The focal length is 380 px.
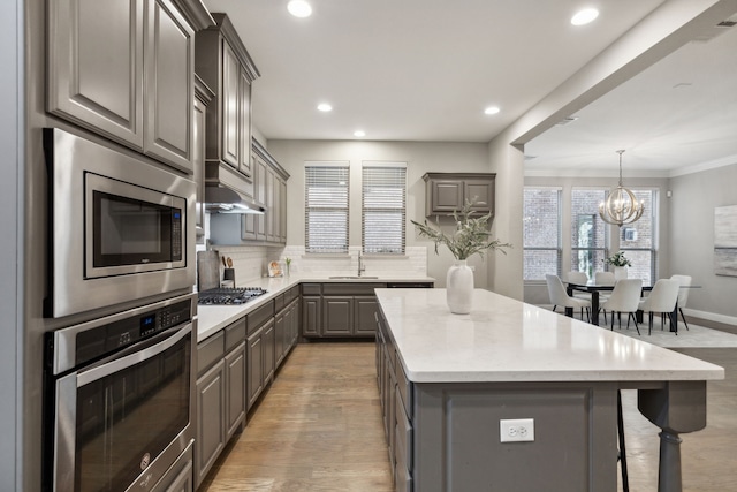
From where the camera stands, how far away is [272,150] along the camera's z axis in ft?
18.5

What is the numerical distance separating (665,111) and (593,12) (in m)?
2.79

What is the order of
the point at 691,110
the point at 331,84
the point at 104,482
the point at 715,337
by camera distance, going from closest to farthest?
the point at 104,482 < the point at 331,84 < the point at 691,110 < the point at 715,337

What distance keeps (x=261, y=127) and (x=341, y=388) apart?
3547 mm

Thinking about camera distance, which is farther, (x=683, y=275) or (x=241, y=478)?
(x=683, y=275)

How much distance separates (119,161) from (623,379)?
1.70 m

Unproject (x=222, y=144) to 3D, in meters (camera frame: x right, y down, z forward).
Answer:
(-0.96, -0.67, 2.47)

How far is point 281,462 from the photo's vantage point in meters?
2.26

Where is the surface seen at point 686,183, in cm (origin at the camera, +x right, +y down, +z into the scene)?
(635, -124, 748)

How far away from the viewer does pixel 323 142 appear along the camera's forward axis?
568 centimetres

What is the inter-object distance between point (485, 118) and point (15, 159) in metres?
4.71

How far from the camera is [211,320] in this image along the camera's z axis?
202 centimetres

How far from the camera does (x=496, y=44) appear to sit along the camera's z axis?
300 centimetres

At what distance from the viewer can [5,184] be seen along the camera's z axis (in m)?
0.80

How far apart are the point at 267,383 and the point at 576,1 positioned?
3.66 metres

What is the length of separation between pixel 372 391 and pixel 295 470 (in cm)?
123

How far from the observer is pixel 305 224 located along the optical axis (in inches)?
223

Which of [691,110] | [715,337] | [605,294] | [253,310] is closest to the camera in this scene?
[253,310]

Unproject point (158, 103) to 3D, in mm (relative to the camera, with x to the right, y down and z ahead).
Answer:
(-738, -501, 1317)

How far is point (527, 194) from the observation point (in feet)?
25.9

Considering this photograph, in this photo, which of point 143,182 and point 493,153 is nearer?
point 143,182

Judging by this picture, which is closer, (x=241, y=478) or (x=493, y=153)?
(x=241, y=478)

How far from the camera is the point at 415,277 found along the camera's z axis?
17.7ft
